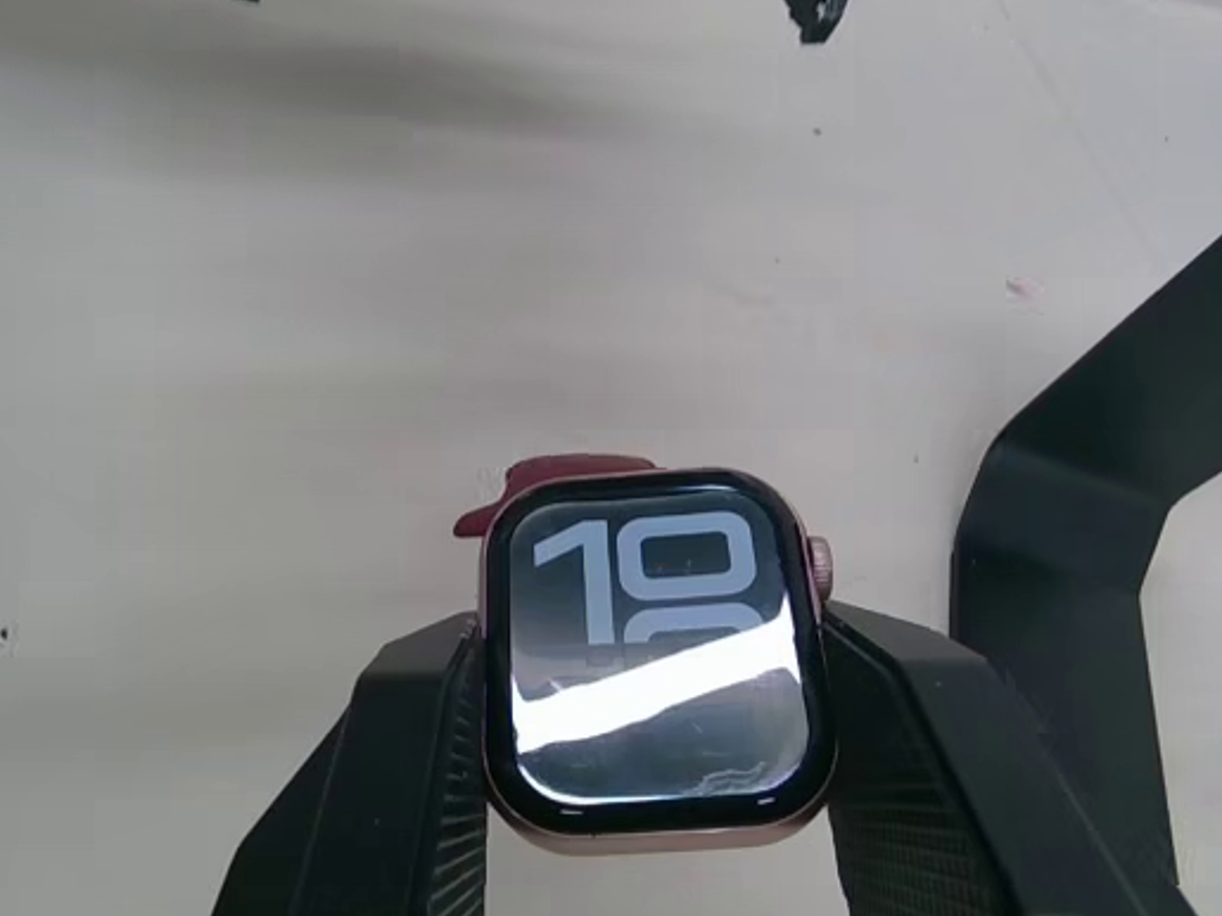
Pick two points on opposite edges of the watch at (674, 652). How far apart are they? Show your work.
Real size ≈ 3.3 cm
Endpoints: (484, 655), (821, 650)
Size in pixels = sqrt((821 - 484)^2 + (655 - 650)^2) = 337 px
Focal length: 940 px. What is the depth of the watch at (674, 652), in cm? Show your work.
Distance from the camera = focal length * real size / size in pixels = 940 * 3.3 / 337 = 9.2 cm
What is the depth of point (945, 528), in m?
0.251
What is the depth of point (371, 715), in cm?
7.8
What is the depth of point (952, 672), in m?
0.077
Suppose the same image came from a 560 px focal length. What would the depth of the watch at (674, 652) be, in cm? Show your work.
Distance from the camera = focal length * real size / size in pixels = 560 * 3.3 / 337 = 5.5 cm
